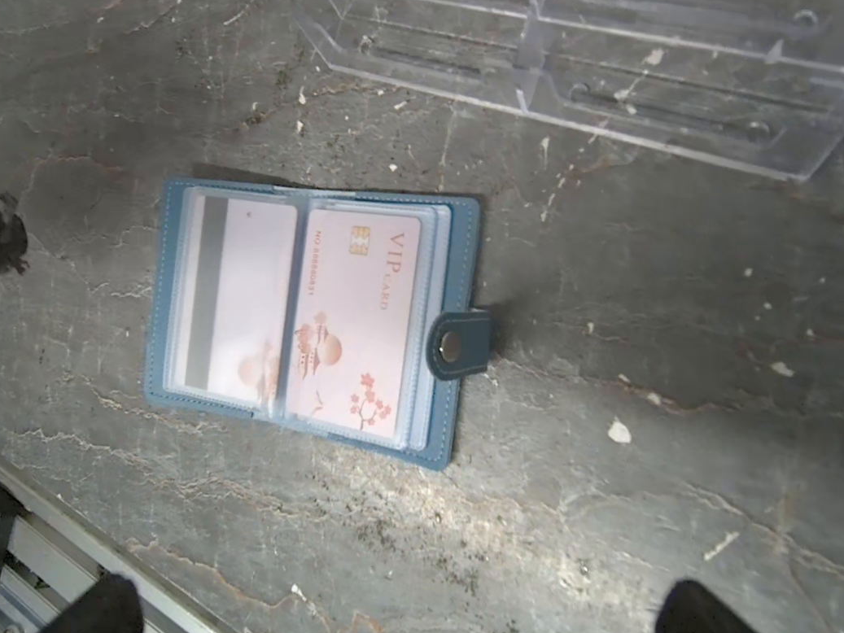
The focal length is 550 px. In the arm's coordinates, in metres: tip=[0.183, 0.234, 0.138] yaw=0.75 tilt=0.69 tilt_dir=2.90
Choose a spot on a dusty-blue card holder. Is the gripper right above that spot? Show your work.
Dusty-blue card holder: pixel (459, 258)
Going straight down, the gripper lands at: (533, 462)
Error right in the picture ≈ -0.026 m
Error up in the picture ≈ 0.075 m
Picture right, in the arm's axes = (cos(yaw), sin(yaw)) = (cos(0.75), sin(0.75)) = (0.732, 0.682)
Picture up, in the arm's axes = (-sin(yaw), cos(yaw)) = (-0.682, 0.732)
Move = error right * picture right + error up * picture up = -0.026 * (0.732, 0.682) + 0.075 * (-0.682, 0.732) = (-0.070, 0.037) m
New position = tip + move = (0.183, 0.234) + (-0.070, 0.037) = (0.113, 0.271) m
Length of the move = sqrt((-0.070)^2 + 0.037^2) = 0.079 m
Lined up (within 0.02 m)? 0.079 >= 0.02, so no
